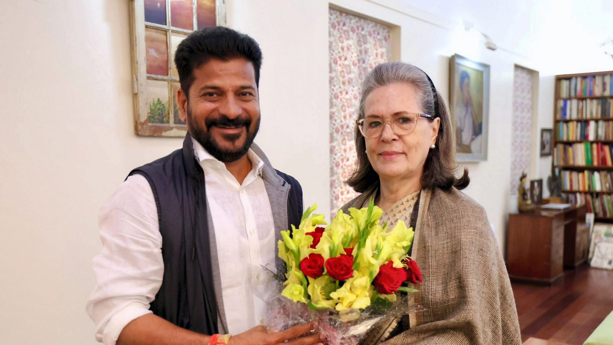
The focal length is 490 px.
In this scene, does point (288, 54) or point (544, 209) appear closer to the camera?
point (288, 54)

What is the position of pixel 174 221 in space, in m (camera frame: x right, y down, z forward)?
(-0.39, 0.15, 1.47)

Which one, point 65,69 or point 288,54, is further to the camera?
point 288,54

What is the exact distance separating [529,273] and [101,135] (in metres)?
5.56

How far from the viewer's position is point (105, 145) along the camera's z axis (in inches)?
98.5

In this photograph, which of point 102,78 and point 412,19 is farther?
point 412,19

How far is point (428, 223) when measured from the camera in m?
1.61

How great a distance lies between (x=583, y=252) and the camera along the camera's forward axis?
7340mm

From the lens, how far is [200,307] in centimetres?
148

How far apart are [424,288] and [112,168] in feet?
5.73

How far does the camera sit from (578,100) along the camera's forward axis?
779 cm

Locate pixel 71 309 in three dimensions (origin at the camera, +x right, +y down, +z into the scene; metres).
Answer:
(-1.15, 0.67, 2.41)

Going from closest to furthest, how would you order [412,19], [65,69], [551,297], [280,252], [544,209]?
1. [280,252]
2. [65,69]
3. [412,19]
4. [551,297]
5. [544,209]

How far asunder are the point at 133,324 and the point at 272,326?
0.38 meters

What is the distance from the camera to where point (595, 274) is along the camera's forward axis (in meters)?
6.74

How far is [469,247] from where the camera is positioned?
1484 mm

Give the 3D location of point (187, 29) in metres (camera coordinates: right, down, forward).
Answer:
(-0.68, -0.81, 2.81)

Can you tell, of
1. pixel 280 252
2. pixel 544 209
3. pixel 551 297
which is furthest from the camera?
pixel 544 209

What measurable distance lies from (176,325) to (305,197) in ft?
7.12

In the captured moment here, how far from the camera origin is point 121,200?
1.42 m

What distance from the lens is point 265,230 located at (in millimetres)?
1650

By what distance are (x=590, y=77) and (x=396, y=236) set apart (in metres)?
7.75

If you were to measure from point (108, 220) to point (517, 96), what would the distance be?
6876 millimetres
